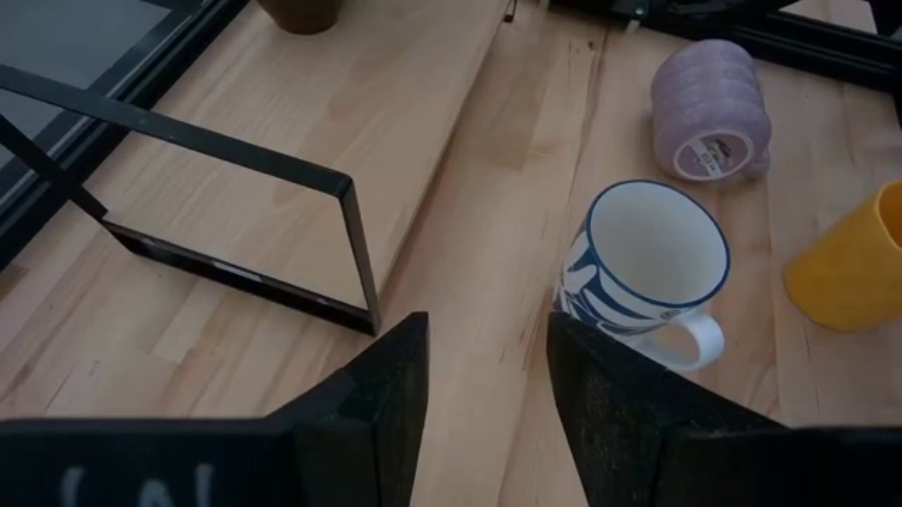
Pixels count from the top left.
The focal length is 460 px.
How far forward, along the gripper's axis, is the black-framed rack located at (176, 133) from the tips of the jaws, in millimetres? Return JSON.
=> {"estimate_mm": 88}
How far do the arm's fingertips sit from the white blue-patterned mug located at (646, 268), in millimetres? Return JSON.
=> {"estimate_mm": 176}
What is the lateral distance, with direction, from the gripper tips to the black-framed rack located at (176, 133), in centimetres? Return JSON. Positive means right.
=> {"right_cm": -12}
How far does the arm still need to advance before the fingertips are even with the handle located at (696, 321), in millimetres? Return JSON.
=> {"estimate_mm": 127}
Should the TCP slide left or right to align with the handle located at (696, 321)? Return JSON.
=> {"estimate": "right"}
